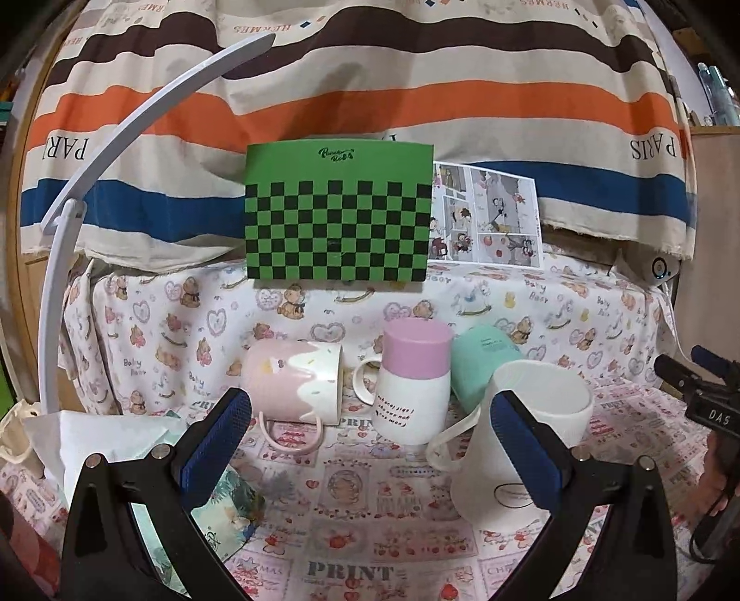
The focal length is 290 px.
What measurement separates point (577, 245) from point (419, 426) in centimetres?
44.1

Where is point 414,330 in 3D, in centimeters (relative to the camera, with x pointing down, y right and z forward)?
(1.9, 4.1, 24.9)

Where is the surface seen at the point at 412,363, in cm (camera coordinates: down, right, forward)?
(4.6, 3.7, 23.3)

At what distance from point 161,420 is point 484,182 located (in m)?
0.48

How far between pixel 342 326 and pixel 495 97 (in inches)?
16.35

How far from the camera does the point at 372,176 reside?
0.764 ft

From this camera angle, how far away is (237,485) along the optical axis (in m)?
0.14

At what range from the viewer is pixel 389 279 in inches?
10.53

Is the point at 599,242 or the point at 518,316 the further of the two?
the point at 599,242

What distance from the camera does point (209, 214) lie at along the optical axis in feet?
0.96

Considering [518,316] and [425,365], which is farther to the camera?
[518,316]

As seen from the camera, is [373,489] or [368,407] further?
[368,407]

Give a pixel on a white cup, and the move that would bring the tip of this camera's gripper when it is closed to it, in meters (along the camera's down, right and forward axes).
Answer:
(482, 470), offset (0.068, 0.072, 0.018)

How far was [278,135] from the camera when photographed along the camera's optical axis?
0.921 ft

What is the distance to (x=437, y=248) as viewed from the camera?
37.4 centimetres

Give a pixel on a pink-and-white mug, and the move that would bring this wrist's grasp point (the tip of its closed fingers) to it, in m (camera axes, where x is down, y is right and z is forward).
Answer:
(296,386), offset (0.033, -0.062, 0.105)

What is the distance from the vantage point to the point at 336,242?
25.3cm

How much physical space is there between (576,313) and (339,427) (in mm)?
327

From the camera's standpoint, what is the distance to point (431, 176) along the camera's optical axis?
23.5 cm

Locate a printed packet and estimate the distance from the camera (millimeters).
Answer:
(222, 504), 126 millimeters

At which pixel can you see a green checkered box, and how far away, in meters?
[338,222], 0.246 meters
